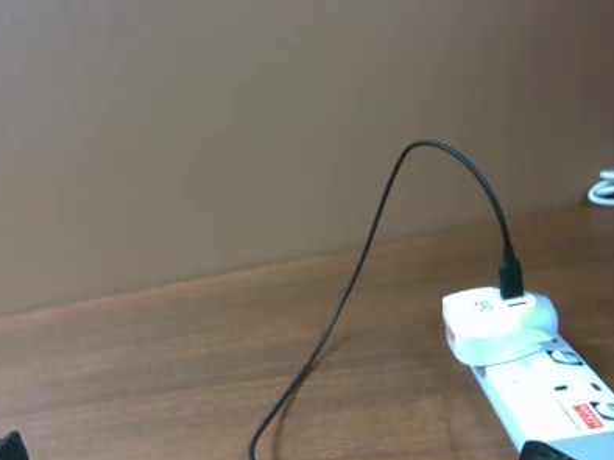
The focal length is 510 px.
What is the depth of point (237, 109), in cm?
55.9
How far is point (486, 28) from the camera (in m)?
0.514
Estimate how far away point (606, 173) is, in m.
0.564
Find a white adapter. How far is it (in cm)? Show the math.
Position in the image: (499, 329)
Endpoints: (495, 288), (507, 360)
Size in pixels = √((507 - 495)² + (360 - 288)²) = 73 px
True size ≈ 5.1 cm
Depth = focal length · true size / size in pixels = 510 · 5.1 / 73 = 35.6 cm
